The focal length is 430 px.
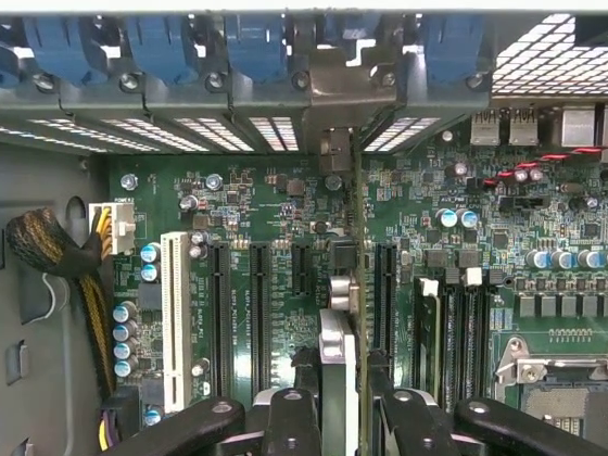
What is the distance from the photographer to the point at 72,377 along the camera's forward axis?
7.70 inches

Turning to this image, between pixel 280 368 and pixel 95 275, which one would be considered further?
pixel 280 368

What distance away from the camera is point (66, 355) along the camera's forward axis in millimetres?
191

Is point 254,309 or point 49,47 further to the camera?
point 254,309

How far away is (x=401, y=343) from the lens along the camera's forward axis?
0.215 metres

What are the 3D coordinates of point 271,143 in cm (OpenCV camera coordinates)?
(-1.3, -3.4, 17.3)

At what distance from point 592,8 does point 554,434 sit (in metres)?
0.082

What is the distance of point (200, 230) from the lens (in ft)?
0.701

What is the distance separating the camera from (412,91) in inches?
3.99

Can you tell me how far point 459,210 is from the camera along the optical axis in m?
0.211

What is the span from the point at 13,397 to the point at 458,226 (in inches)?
7.93

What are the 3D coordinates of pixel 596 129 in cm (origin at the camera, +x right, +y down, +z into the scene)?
(12.8, -4.3, 18.1)

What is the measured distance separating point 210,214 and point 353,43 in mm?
134

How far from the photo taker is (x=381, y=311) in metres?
0.211

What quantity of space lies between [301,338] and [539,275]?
0.124 meters

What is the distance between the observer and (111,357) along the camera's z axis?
21.4cm

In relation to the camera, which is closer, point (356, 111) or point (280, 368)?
point (356, 111)

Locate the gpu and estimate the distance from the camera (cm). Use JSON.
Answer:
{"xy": [339, 375], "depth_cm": 13.1}
